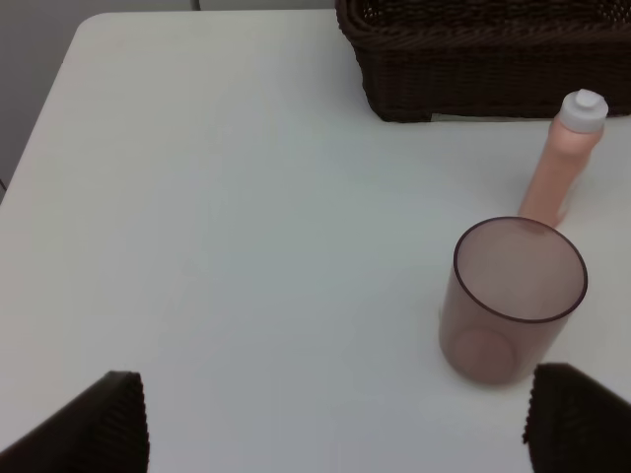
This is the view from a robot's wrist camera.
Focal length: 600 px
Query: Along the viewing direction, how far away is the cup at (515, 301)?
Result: approx. 38.8 cm
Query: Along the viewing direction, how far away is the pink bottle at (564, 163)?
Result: approx. 40.8 cm
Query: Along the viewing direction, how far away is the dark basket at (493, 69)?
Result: approx. 49.1 cm
